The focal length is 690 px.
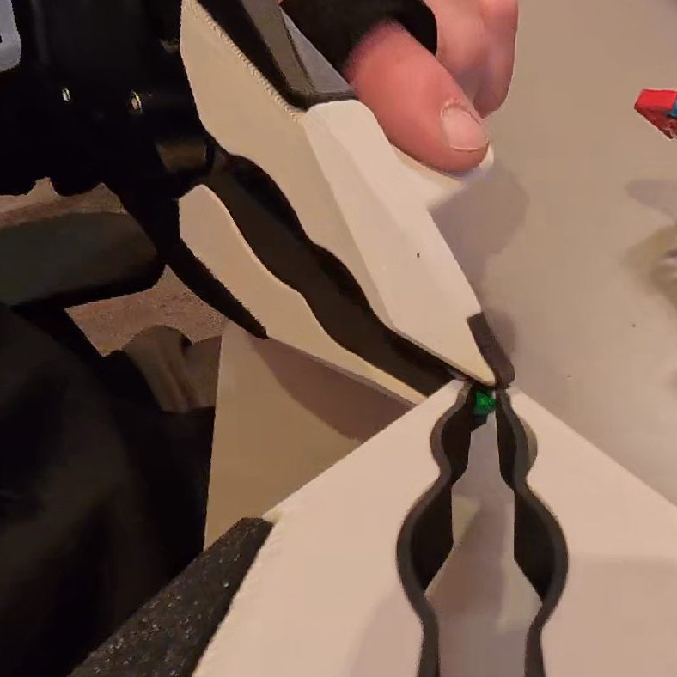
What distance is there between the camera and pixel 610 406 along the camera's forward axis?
0.235 metres

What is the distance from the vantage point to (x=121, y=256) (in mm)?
604

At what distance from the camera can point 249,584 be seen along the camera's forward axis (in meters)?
0.085

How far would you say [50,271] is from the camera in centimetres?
62.4

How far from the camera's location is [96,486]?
332 mm

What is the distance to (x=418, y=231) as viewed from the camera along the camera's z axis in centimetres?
14.8

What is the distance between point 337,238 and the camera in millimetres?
154

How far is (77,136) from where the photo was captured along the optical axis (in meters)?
0.231

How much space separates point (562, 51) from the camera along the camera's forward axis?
367mm

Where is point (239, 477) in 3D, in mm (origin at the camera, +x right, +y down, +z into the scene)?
(-37, 58, 287)
